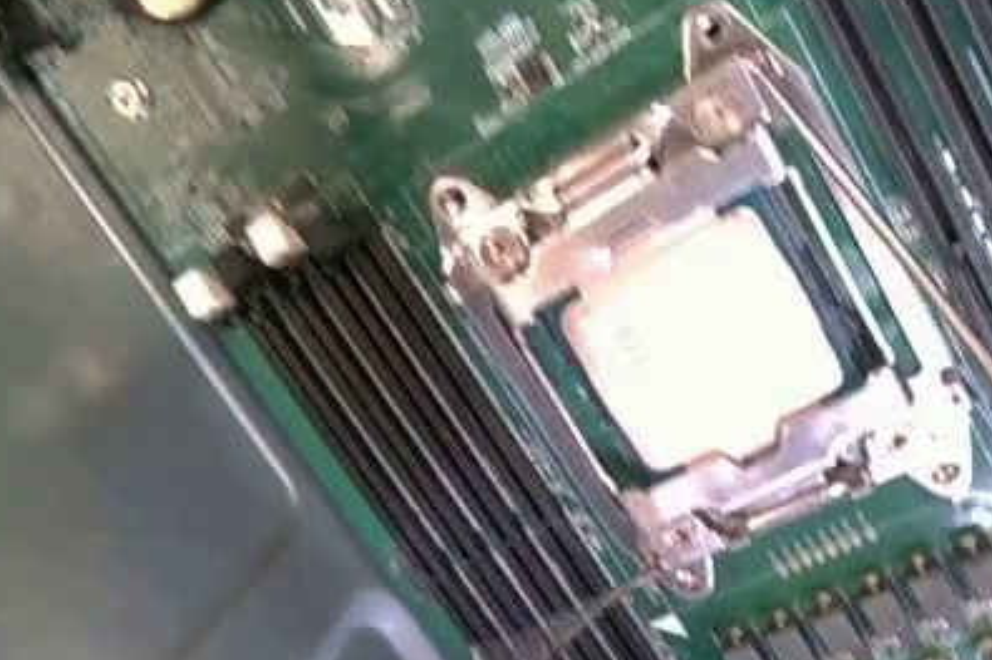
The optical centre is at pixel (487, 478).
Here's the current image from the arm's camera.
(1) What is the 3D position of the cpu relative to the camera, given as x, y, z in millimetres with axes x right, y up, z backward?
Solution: [41, 25, -187]
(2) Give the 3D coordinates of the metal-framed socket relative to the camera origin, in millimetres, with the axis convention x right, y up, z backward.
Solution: [38, 34, -183]
